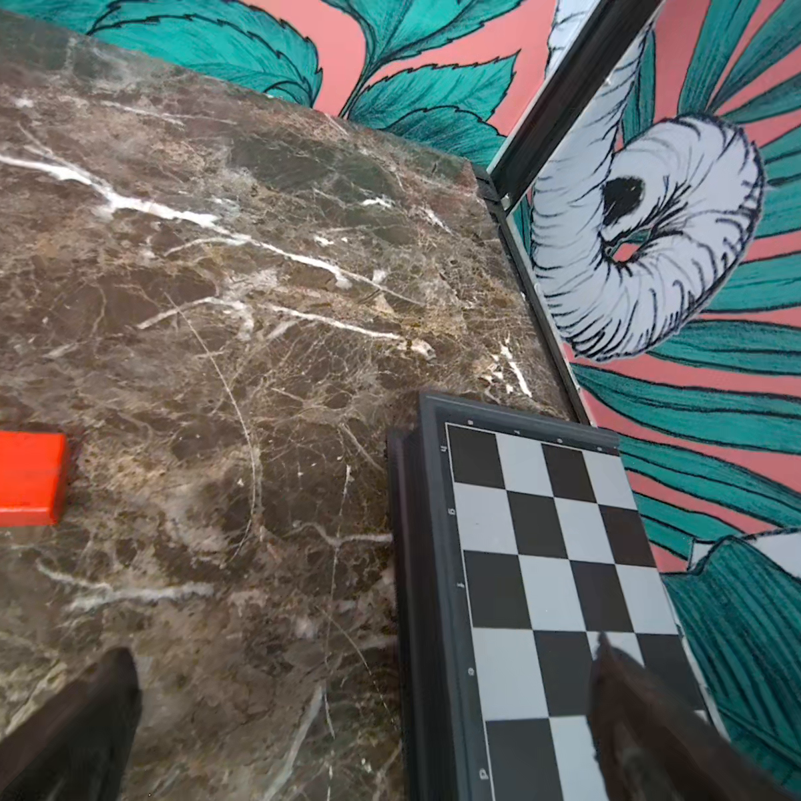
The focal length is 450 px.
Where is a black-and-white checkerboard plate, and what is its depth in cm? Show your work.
Pixel: (524, 549)
Endpoints: (399, 603), (663, 587)
Apparent size = √((663 - 399)² + (603 - 587)²) = 264 px
Real size ≈ 12.8 cm
Depth = focal length · real size / apparent size = 450 · 12.8 / 264 = 21.8 cm
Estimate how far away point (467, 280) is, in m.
0.34
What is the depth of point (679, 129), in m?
0.34
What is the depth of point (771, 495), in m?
0.28
